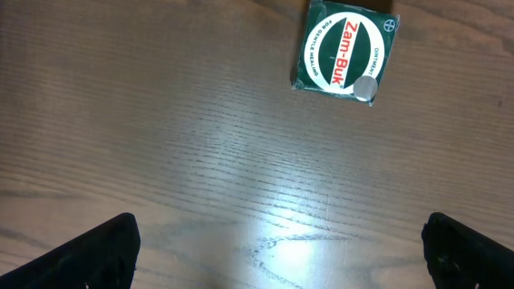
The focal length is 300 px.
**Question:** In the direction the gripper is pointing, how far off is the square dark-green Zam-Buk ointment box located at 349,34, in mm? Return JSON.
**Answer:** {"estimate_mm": 136}

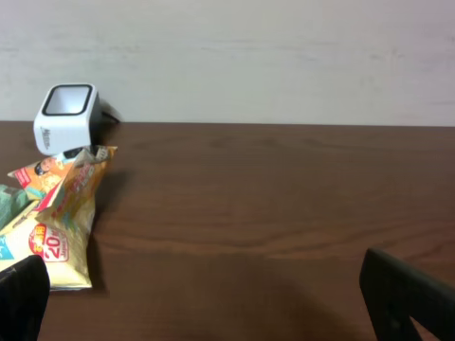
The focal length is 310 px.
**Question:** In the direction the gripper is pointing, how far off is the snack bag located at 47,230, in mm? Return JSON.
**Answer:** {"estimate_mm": 145}

